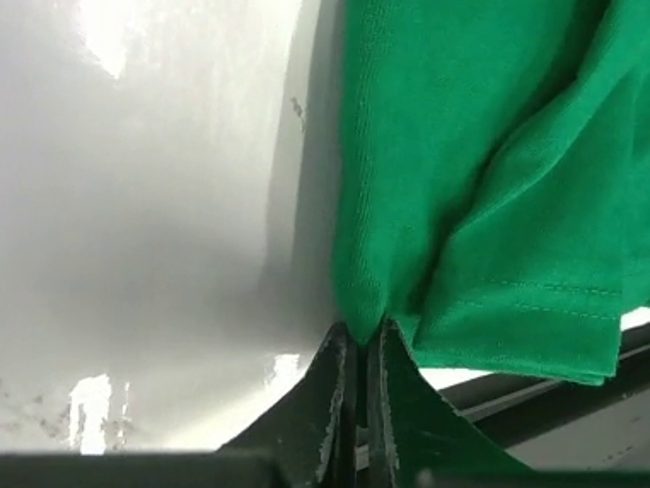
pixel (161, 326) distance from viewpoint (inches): 4.8
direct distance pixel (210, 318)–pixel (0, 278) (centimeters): 3.8
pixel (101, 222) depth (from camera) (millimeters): 106
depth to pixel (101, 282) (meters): 0.111
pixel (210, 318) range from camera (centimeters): 12.7
